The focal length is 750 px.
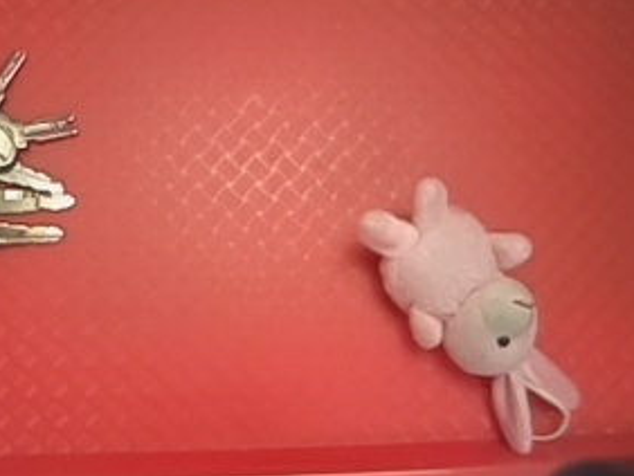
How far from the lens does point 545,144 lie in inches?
11.74

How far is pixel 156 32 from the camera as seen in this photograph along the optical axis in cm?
29.5

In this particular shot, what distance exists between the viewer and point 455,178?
0.962ft

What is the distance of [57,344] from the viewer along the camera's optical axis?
0.888ft

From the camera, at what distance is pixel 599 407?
0.925ft

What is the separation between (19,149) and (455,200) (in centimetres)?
16.9

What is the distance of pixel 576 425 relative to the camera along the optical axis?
28.0 centimetres

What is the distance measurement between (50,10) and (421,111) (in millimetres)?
152

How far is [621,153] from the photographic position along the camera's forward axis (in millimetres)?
300

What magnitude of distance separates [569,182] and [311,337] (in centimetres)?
11.8

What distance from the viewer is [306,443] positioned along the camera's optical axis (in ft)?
0.893

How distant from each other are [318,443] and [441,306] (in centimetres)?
6.9

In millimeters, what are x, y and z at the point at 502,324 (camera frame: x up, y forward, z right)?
(-29, 257, 64)

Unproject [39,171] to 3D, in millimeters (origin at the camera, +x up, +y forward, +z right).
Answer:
(26, 281, -106)

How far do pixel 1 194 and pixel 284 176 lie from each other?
10.9 centimetres

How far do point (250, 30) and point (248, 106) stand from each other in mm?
31

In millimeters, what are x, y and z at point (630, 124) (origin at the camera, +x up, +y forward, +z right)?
(45, 302, 124)

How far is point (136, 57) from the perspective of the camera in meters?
0.292
